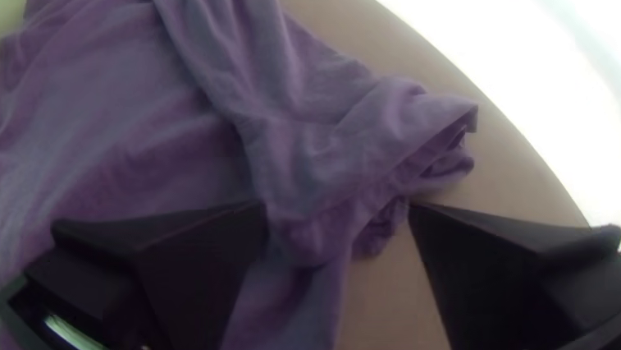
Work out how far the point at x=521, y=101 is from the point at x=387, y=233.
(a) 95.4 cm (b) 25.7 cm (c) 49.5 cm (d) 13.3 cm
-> (c)
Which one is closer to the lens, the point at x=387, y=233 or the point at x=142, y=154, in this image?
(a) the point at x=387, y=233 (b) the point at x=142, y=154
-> (b)
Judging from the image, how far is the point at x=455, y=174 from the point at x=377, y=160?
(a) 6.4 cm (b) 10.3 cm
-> (b)
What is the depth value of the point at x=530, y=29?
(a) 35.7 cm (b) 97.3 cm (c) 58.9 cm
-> (a)
